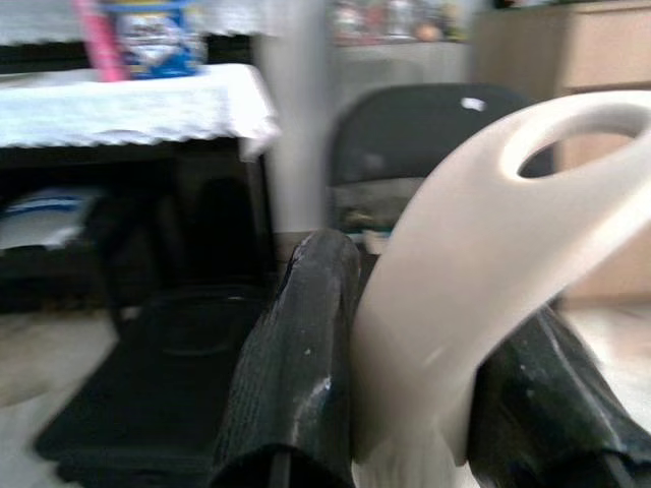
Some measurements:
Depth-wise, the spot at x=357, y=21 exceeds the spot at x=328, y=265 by 991 mm.
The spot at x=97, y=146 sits 807 mm from the camera.
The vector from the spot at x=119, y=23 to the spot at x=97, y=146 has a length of 238 mm.
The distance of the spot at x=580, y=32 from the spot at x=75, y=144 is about 1045 mm.
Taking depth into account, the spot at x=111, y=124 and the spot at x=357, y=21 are 663 mm apart.
